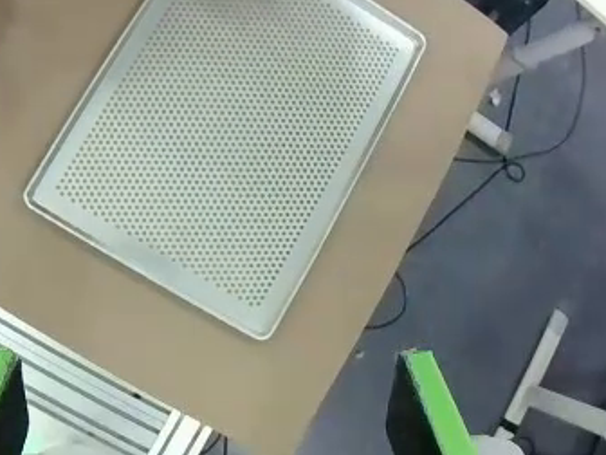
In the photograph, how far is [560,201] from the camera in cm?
185.9

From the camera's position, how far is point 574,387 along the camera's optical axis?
1.884 meters

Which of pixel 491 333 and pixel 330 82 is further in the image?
pixel 491 333

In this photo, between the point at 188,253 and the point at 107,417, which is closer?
the point at 188,253

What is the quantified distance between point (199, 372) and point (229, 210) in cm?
18.2

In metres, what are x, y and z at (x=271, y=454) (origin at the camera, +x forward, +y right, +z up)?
(0.718, -0.031, -0.259)

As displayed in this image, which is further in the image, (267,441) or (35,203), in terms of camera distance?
(267,441)

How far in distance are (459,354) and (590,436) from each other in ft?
1.969

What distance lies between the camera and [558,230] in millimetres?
1858

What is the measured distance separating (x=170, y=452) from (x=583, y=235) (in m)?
1.502

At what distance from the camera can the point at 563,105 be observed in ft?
6.116

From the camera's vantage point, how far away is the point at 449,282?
1767 millimetres

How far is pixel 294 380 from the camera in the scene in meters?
0.728

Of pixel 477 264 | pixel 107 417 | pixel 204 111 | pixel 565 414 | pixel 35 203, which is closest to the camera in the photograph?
pixel 35 203

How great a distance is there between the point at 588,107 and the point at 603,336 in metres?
0.709

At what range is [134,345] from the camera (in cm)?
68.2

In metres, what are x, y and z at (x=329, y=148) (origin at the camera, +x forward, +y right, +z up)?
(0.737, 0.031, 0.088)

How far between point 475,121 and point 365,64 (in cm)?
106.7

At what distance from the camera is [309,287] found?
0.732 meters

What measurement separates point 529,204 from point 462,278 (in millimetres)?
302

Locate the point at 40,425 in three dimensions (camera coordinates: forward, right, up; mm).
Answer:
(773, -332, -262)

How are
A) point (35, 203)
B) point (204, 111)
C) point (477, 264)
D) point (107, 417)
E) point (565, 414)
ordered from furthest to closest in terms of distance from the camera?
point (477, 264) → point (565, 414) → point (107, 417) → point (204, 111) → point (35, 203)

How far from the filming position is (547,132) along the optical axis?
184.8 cm
